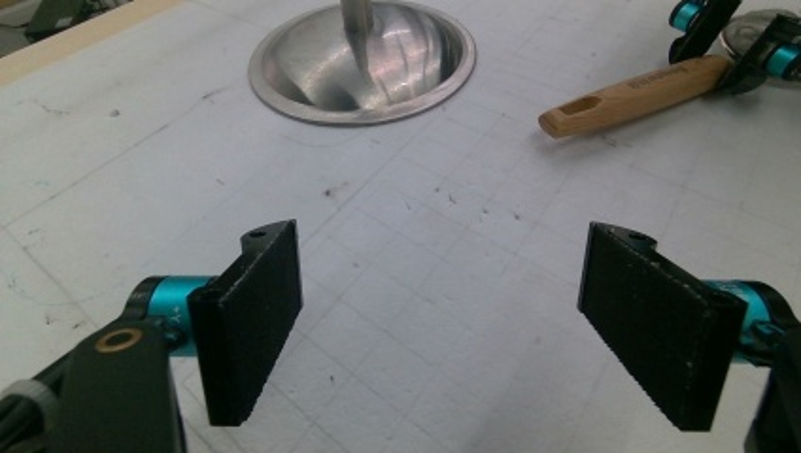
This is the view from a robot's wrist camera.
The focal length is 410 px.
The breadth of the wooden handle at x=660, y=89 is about 1.9 cm.
